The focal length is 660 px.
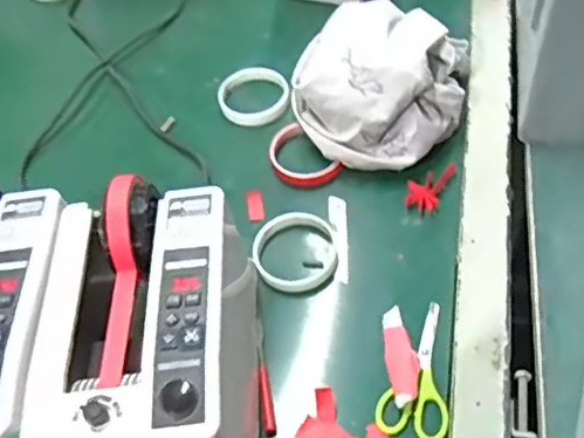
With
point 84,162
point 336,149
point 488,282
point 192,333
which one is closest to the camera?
point 192,333

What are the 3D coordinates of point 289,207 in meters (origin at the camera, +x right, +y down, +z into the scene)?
(-0.002, -0.012, 0.715)

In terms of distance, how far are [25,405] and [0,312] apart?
78mm

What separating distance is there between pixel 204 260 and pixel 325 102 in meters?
0.264

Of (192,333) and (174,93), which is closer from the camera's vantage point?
(192,333)

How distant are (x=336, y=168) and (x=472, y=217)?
0.155 m

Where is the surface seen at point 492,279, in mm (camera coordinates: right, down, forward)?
(190, 57, 615)

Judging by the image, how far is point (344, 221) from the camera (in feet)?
2.240

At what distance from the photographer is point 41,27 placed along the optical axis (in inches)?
37.55

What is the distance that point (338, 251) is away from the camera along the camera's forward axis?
66.3 centimetres

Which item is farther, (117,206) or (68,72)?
(68,72)

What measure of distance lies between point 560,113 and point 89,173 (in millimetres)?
520

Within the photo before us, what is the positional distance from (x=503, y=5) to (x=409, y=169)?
0.318m

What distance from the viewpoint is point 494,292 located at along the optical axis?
0.605m

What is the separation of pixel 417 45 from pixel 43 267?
1.398ft

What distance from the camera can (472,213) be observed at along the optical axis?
26.10 inches

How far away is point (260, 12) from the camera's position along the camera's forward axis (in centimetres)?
90.7

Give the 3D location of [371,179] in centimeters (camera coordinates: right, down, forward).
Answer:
(8.6, -4.2, 70.6)

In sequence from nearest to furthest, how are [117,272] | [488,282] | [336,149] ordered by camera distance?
1. [117,272]
2. [488,282]
3. [336,149]

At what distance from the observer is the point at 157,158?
767 millimetres

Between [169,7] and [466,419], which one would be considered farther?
[169,7]

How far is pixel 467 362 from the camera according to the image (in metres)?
0.570

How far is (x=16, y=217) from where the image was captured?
55.4 centimetres
